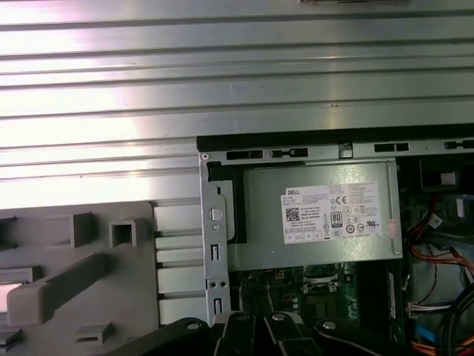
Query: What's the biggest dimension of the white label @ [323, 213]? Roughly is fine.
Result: 8 cm.
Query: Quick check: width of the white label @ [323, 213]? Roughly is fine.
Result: 4 cm.
